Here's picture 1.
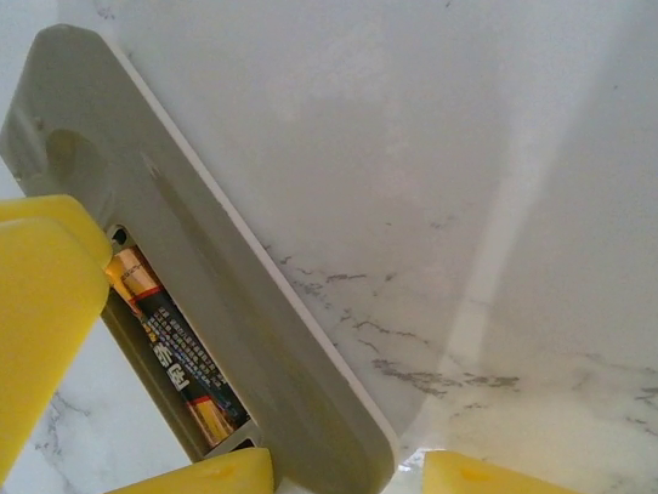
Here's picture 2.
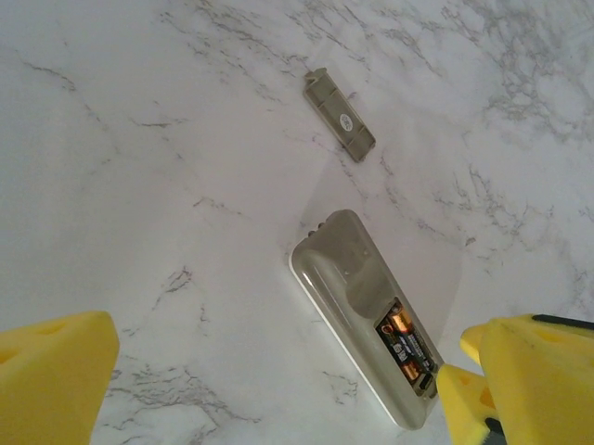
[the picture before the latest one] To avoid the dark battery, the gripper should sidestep right.
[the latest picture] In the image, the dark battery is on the right.
